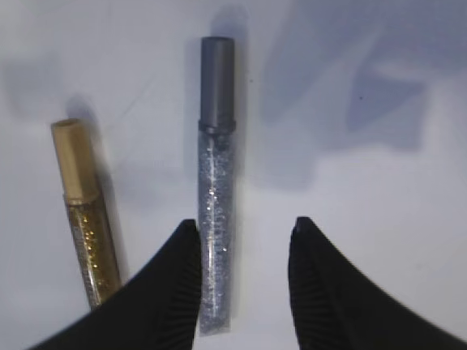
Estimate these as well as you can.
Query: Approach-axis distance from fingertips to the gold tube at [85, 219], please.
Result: About 4.0 cm, forward only.
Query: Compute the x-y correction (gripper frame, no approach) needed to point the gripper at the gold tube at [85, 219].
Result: It's 6.4 cm to the left and 2.2 cm down.
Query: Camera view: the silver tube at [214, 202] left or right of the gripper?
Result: Should be left.
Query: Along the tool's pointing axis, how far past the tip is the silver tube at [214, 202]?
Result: 3.5 cm.
